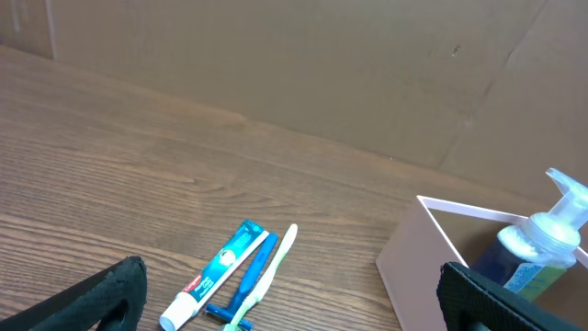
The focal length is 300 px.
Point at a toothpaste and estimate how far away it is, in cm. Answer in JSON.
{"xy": [250, 235], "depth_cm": 31.7}
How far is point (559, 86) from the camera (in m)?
0.562
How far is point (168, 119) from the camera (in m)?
0.494
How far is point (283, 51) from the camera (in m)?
0.536
